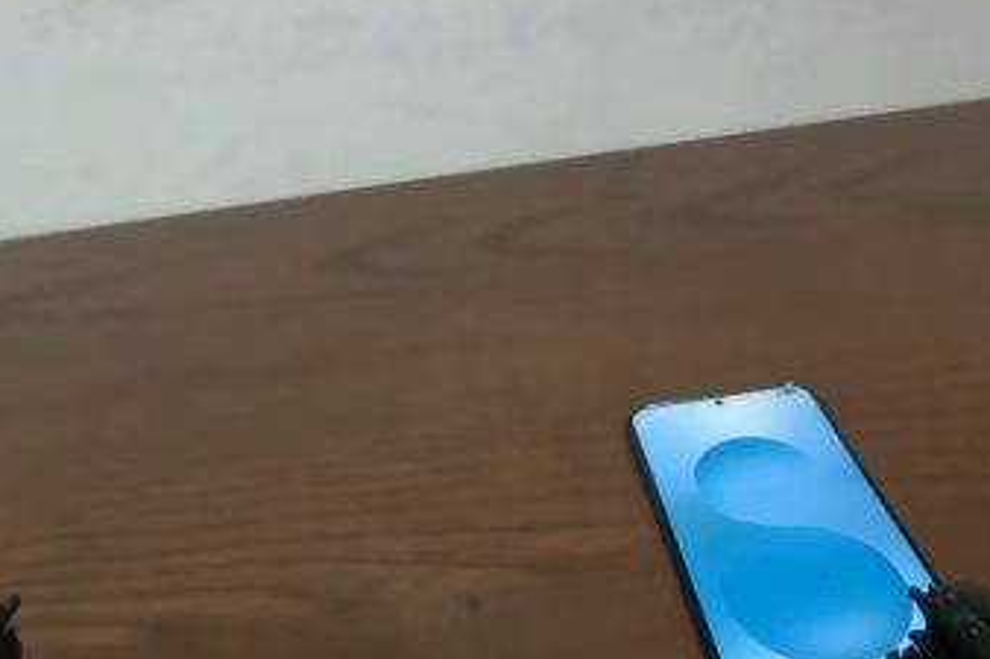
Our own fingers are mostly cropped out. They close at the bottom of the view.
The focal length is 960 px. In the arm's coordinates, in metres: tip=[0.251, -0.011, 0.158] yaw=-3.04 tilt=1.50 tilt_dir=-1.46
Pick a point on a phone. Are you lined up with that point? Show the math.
Phone: pixel (798, 555)
Where the gripper would land if lowered straight down: below the image
Gap right in the image ≈ 0.097 m
Gap up in the image ≈ 0.162 m
Image right, in the arm's axes = (cos(yaw), sin(yaw)) = (cos(-3.04), sin(-3.04)) = (-0.995, -0.101)
Image up, in the arm's axes = (-sin(yaw), cos(yaw)) = (0.101, -0.995)
Move = gap right × image right + gap up × image up = 0.097 × (-0.995, -0.101) + 0.162 × (0.101, -0.995) = (-0.080, -0.171) m
Target = tip + move = (0.251, -0.011) + (-0.080, -0.171) = (0.171, -0.182) m
Length of the move = √((-0.080)² + (-0.171)²) = 0.189 m
Lined up (within 0.02 m)? 0.189 ≥ 0.02, so no
